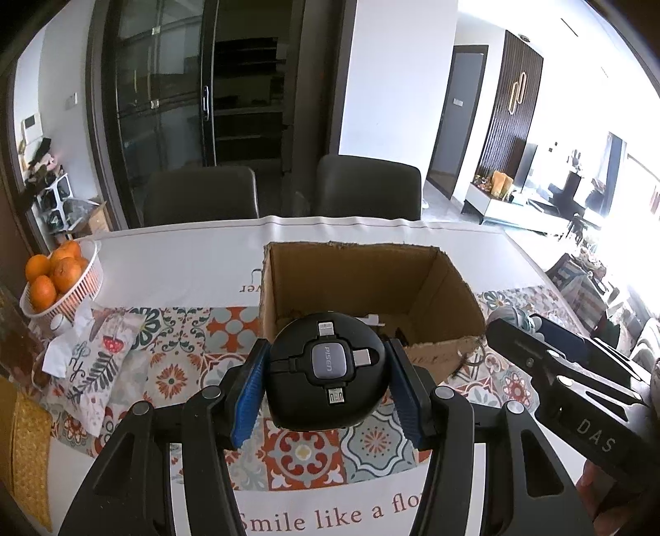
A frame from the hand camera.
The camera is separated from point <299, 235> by 59.0 cm.
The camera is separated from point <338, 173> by 76.7 cm.
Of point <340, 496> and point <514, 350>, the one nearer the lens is point <514, 350>.
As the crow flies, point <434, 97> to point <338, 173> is 98.9 cm.
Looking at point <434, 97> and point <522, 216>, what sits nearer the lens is point <434, 97>.
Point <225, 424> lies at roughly 6.6 cm from the camera.
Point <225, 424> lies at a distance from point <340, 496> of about 26.2 cm.
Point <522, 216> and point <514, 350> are 311.9 cm apart.
